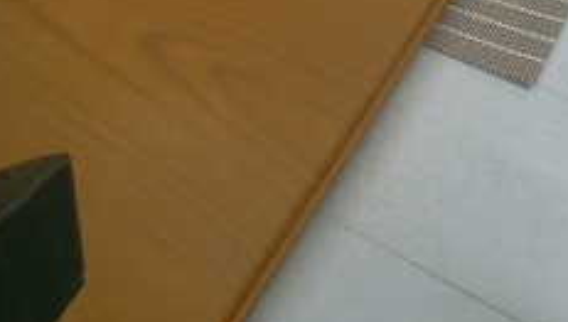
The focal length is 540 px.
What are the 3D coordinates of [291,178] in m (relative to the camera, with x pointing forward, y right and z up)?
(0.201, 0.003, -0.006)

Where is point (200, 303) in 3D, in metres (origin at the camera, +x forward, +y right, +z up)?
(0.183, -0.028, -0.048)

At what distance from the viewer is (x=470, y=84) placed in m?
0.217

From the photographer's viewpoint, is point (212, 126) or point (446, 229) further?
point (212, 126)

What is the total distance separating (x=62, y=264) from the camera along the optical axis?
82 mm

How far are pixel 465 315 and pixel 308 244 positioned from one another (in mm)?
57

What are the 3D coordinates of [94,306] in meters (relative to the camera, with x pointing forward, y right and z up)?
(0.186, -0.064, -0.049)

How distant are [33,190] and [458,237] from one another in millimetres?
151

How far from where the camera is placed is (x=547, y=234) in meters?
0.186

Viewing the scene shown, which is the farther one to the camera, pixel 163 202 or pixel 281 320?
pixel 163 202

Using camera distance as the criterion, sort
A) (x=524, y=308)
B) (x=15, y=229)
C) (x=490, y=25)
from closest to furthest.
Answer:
(x=15, y=229) → (x=524, y=308) → (x=490, y=25)

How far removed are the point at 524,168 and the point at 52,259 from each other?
0.172 meters

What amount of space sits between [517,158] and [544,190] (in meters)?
0.015

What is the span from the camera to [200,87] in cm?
22.5

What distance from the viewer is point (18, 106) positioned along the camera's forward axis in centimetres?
23.0

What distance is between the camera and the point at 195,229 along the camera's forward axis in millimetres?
195

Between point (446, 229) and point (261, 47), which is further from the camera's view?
point (261, 47)

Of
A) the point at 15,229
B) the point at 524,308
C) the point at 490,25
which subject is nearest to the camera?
the point at 15,229

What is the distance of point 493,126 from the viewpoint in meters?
0.207

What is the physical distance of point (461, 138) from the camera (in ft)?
0.677

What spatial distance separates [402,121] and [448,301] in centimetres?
7.1

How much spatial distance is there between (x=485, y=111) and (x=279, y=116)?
0.082m

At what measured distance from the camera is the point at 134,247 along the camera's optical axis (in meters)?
0.195
